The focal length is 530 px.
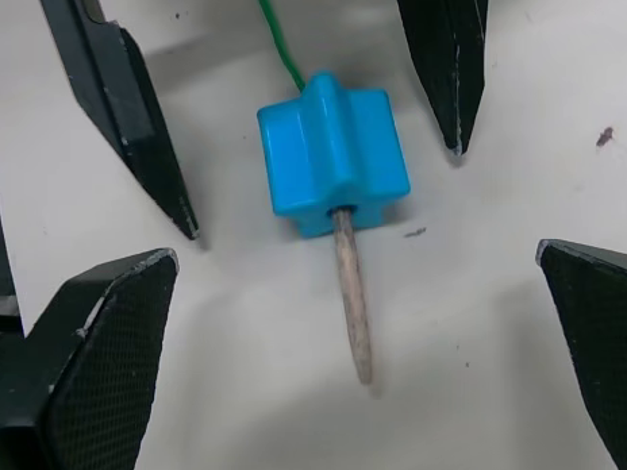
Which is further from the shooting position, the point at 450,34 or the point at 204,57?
the point at 204,57

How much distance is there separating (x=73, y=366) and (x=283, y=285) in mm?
77

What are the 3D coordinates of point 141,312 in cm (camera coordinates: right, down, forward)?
(-2.7, 1.2, 8.4)

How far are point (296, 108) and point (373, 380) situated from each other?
69 millimetres

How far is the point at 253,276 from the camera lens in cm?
13.7

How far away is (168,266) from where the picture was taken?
103mm

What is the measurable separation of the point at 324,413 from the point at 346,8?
12.5 cm

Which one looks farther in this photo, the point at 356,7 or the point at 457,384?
the point at 356,7

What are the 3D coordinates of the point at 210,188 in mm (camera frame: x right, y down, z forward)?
(-29, -13, 147)

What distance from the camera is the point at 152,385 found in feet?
0.301

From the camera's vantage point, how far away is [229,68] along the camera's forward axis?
0.537ft

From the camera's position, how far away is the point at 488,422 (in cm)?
12.1

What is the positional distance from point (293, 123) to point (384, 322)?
54 millimetres

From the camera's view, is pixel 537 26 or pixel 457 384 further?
pixel 537 26

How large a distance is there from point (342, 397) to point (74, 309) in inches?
2.89

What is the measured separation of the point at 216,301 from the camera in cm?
13.5

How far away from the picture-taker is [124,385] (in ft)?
0.250

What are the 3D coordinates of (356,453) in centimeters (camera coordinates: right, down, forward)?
(1.0, 4.9, 12.0)

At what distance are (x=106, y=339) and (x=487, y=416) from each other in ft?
0.293

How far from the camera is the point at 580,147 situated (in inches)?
5.84

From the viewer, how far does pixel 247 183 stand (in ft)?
0.484
